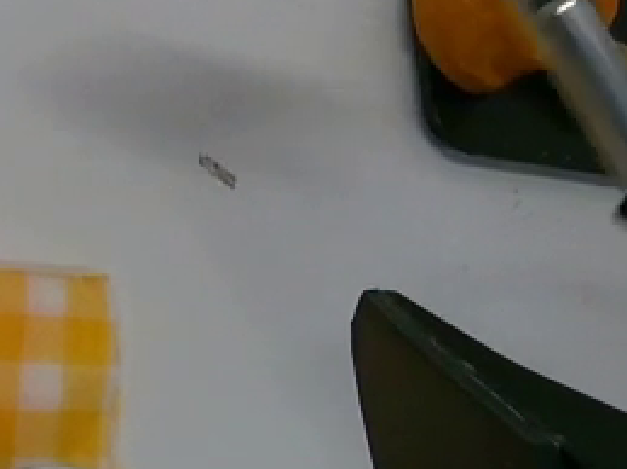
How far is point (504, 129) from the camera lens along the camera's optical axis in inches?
31.03

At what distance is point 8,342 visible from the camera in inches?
19.83

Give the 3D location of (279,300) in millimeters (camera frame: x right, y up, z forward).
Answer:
(-24, -43, 632)

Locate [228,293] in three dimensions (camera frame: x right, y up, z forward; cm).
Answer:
(-5.5, -3.8, 61.2)

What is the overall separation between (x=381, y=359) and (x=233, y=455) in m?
0.46

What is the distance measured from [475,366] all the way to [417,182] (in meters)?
0.62

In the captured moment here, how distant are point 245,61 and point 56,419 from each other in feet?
0.95

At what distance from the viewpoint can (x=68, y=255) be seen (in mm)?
559

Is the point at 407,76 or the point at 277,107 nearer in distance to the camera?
the point at 277,107

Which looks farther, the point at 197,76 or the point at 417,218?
the point at 417,218

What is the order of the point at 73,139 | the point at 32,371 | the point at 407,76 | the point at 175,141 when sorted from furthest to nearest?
the point at 407,76 > the point at 175,141 > the point at 73,139 > the point at 32,371

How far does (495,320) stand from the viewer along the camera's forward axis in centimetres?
72.7

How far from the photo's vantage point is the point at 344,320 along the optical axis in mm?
656

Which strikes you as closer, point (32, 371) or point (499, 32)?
point (32, 371)

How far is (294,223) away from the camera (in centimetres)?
65.5

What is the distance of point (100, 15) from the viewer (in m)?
0.62

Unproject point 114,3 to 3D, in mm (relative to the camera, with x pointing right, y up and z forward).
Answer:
(-134, 156, 626)

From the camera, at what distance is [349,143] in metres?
0.70

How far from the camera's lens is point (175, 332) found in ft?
1.92

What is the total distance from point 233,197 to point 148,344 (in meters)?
0.12

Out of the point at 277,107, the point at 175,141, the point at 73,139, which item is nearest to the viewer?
the point at 73,139

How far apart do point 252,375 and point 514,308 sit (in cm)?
22.9

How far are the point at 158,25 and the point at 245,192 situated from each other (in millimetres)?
129
